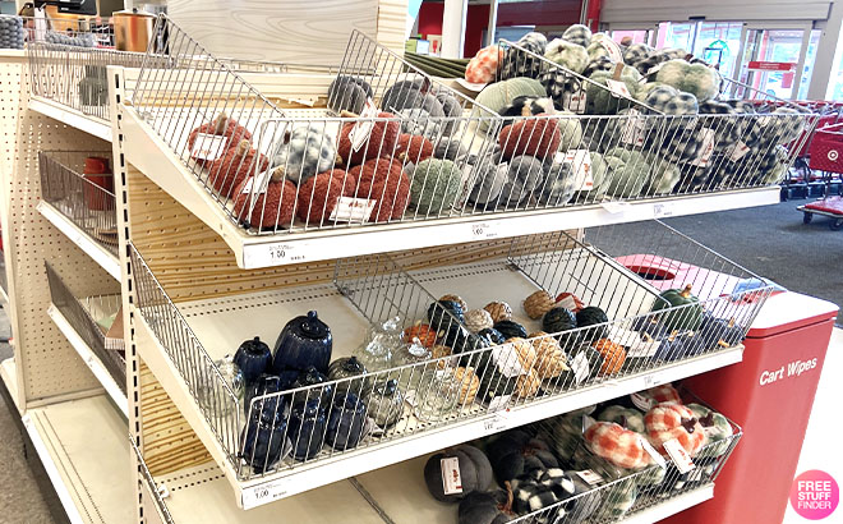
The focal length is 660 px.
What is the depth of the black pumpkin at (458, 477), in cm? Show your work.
Edge pixels: (426, 485), (489, 461)
Actual size ≈ 16.0 cm
Size in pixels = sqrt((489 - 426)^2 + (485 - 461)^2) = 67 px
Distance from the camera = focal length * actual size / size in pixels = 660 * 16.0 / 67 = 157.6 cm
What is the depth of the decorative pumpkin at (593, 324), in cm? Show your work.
Edge pixels: (592, 305), (592, 342)
Actual size ≈ 9.0 cm
Size in pixels = 342 - 305 = 37 px
Distance from the camera = focal length * actual size / size in pixels = 660 * 9.0 / 37 = 160.5 cm
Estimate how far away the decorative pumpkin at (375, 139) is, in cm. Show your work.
Edge pixels: (338, 146), (400, 131)
Actual size ≈ 11.1 cm
Size in pixels = sqrt((400 - 338)^2 + (146 - 131)^2) = 64 px
Distance from the camera = focal length * actual size / size in pixels = 660 * 11.1 / 64 = 114.5 cm
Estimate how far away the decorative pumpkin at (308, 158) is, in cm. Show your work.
Edge pixels: (273, 154), (336, 154)
Actual size ≈ 10.0 cm
Size in pixels = 336 - 273 = 63 px
Distance from the camera = focal length * actual size / size in pixels = 660 * 10.0 / 63 = 104.8 cm
